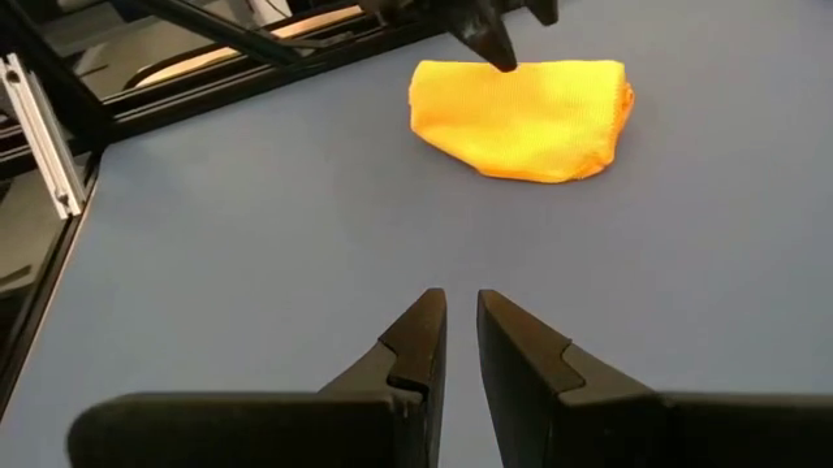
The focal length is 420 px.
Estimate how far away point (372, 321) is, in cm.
26.8
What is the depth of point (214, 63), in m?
0.515
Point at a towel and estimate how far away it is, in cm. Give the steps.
Location: (523, 117)
Opposite edges: (410, 121), (626, 121)
Apparent span = 626 - 410 = 216 px
Actual span: about 16.3 cm
Distance = focal length * actual span / apparent span = 420 * 16.3 / 216 = 31.7 cm
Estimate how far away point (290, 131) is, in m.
0.430
